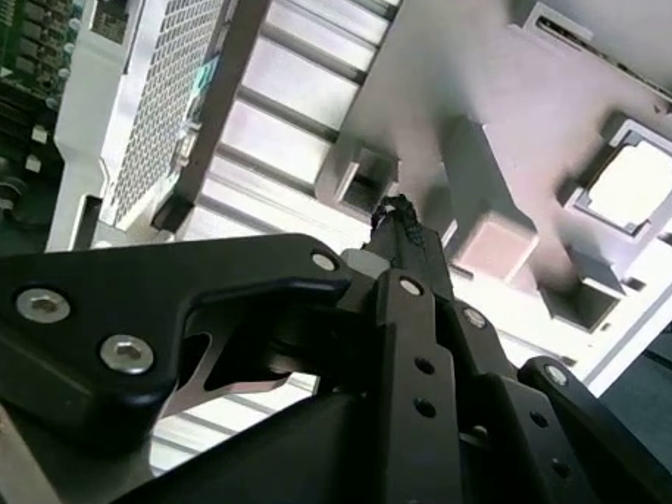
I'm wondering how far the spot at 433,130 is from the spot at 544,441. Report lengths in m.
0.29 metres.
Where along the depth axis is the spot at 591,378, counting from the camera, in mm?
445 millimetres.
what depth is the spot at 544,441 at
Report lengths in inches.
3 inches.
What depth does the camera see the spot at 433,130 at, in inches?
14 inches.
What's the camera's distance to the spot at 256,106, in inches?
14 inches.
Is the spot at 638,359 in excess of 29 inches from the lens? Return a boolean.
True
